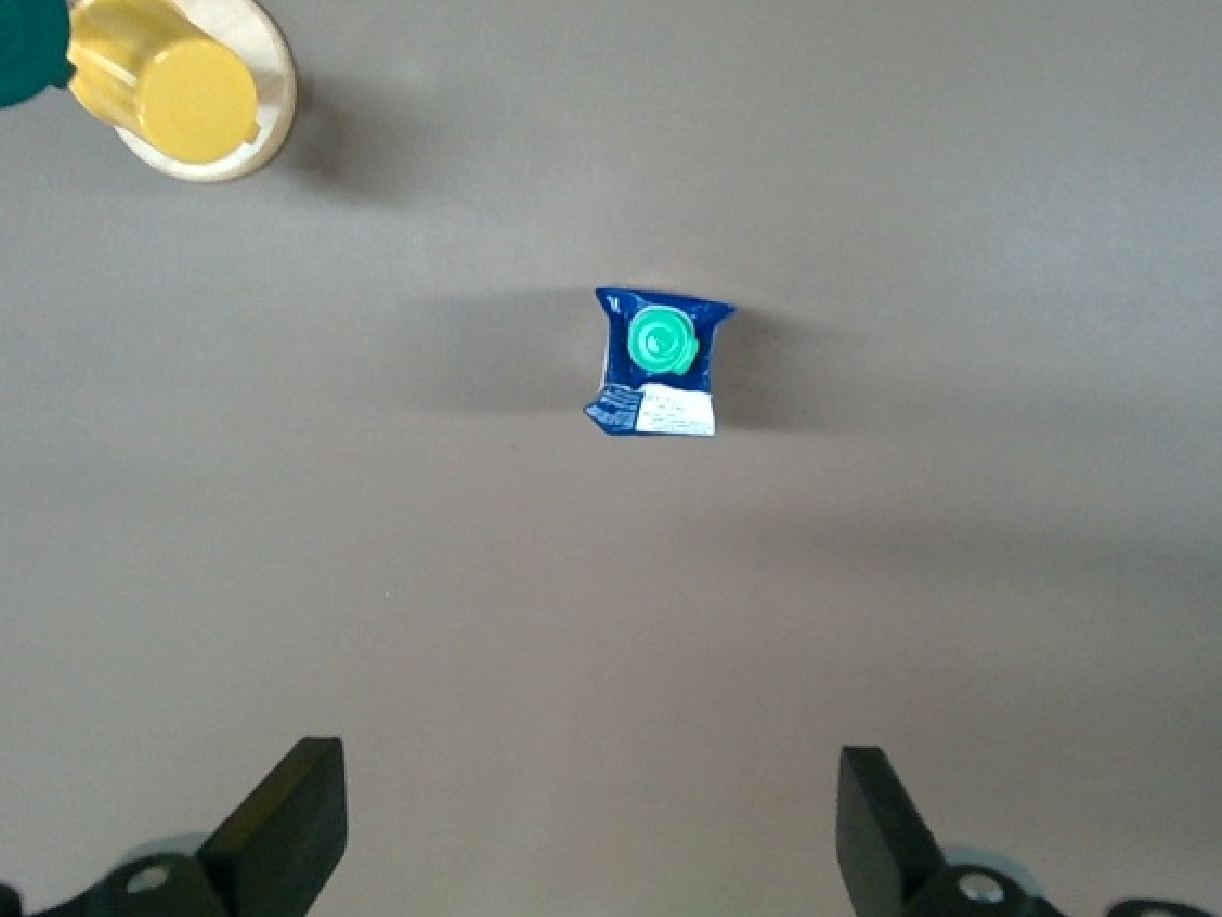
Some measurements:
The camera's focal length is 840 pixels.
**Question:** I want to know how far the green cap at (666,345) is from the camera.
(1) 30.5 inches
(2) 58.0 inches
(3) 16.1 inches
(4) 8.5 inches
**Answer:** 3

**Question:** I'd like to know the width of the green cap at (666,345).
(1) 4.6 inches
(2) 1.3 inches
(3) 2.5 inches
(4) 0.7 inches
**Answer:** 2

